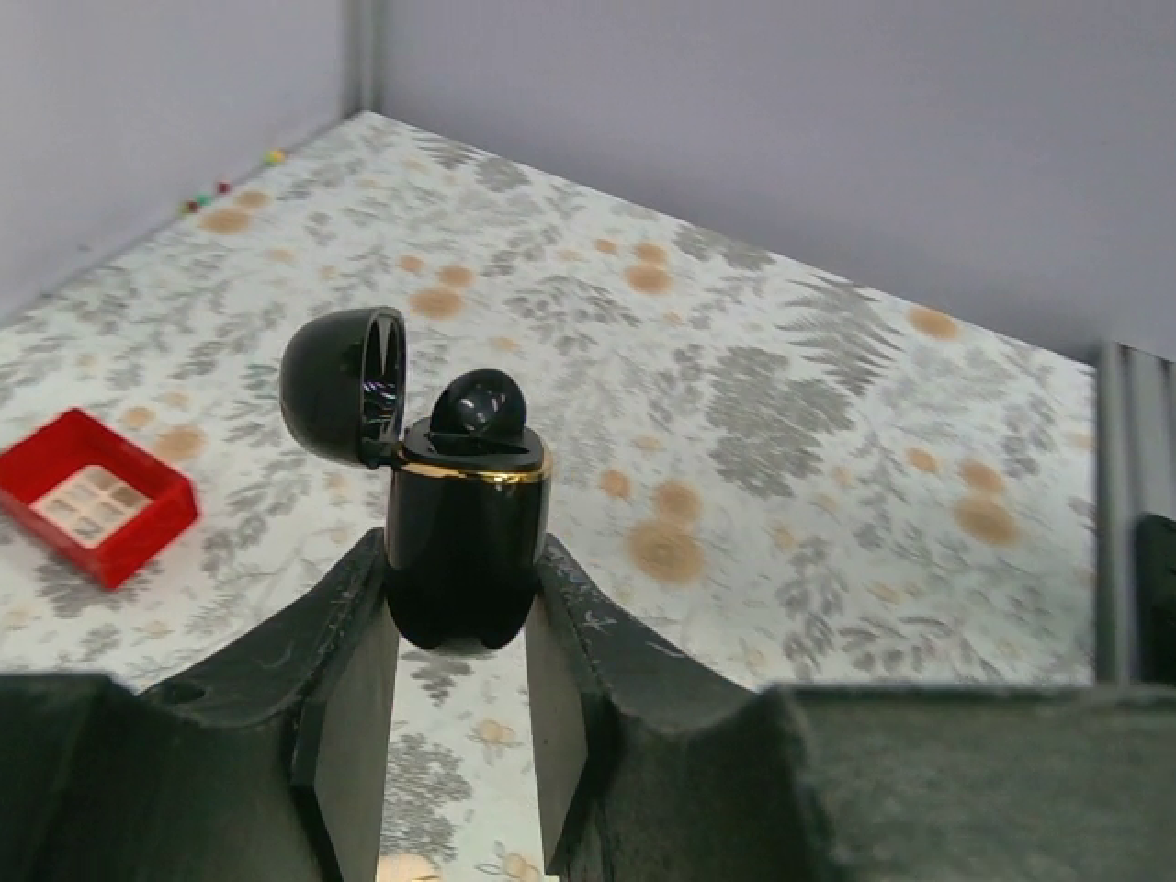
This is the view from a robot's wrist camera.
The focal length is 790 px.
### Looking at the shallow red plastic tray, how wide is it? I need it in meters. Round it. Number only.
0.07

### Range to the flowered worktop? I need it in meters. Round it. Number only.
0.56

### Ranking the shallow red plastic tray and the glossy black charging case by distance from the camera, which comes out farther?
shallow red plastic tray

